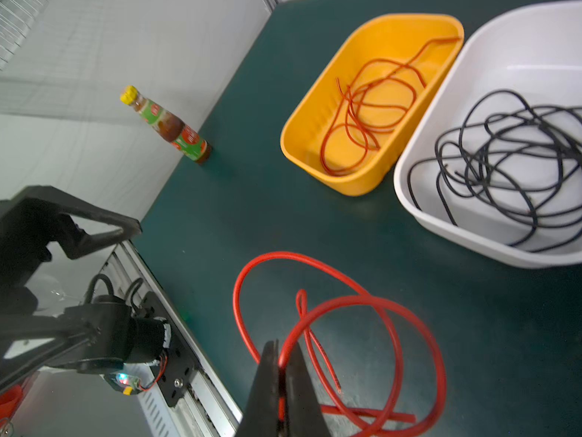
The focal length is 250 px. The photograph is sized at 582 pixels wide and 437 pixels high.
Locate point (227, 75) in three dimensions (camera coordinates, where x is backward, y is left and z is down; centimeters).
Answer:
(-68.7, 17.8, -37.6)

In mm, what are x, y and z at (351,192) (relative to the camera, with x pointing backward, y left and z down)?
(-338, -81, -33)

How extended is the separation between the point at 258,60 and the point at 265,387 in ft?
2.315

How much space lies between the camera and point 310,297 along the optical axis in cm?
33.5

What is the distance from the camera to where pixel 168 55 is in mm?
567

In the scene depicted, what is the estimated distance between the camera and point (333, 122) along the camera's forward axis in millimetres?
421

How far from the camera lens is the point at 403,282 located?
0.950ft

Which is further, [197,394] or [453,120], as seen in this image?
[197,394]

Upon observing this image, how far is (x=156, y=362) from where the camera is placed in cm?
40.2

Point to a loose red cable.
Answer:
(391,317)

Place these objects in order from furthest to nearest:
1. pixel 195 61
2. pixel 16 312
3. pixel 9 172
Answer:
pixel 195 61 → pixel 9 172 → pixel 16 312

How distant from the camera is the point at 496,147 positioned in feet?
0.953

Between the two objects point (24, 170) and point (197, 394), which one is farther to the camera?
point (24, 170)

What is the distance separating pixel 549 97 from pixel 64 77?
0.749 m

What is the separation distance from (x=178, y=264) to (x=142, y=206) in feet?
0.830

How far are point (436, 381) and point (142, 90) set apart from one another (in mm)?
705

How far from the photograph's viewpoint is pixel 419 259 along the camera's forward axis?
0.290 metres

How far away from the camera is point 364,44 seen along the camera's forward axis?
39.2cm
